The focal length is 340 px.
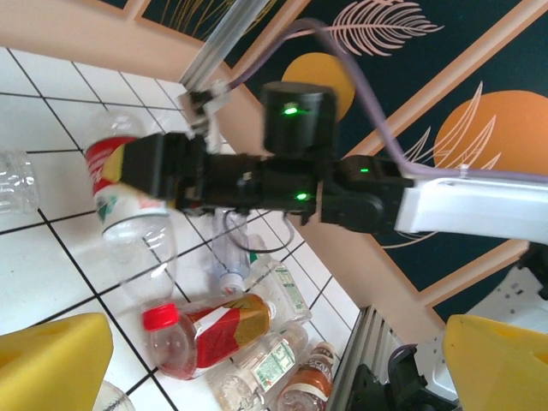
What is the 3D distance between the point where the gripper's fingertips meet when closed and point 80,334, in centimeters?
5.0

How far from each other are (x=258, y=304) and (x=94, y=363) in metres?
0.35

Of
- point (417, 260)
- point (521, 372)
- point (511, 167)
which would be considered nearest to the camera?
point (521, 372)

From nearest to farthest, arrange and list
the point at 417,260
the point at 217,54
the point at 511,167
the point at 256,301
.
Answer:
the point at 256,301
the point at 511,167
the point at 417,260
the point at 217,54

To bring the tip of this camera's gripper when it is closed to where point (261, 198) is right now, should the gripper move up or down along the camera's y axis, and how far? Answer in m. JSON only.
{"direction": "up", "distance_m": 0.043}

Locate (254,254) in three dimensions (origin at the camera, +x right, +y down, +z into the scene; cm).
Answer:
(-2.8, 7.6, 54.4)

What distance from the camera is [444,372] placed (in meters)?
0.43

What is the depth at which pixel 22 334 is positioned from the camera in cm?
7.7

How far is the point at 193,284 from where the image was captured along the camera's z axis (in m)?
0.47

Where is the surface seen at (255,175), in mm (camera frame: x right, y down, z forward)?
(-16, -31, 324)

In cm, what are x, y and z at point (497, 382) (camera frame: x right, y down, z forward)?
(4.9, 3.8, 7.3)

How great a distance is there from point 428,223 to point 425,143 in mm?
455

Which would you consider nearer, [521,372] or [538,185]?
[521,372]

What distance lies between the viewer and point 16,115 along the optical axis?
0.43 metres

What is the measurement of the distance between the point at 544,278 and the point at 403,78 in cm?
48.4

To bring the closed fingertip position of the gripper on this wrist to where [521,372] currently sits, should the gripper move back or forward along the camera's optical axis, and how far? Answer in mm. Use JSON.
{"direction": "back", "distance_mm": 27}

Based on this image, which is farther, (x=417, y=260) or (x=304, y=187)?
(x=417, y=260)

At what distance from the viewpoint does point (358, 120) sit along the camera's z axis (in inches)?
29.61

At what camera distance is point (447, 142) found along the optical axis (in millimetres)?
690

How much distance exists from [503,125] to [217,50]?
2.134 ft

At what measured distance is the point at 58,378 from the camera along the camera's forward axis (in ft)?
0.24

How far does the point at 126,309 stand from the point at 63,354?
13.00 inches

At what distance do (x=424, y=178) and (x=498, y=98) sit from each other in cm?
47.8

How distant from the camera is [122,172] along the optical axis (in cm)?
30.2

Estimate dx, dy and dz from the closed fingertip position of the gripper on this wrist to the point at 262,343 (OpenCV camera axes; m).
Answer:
(-0.014, 0.133, 0.320)

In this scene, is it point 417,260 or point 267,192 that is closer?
point 267,192

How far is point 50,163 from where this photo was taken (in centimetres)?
42.3
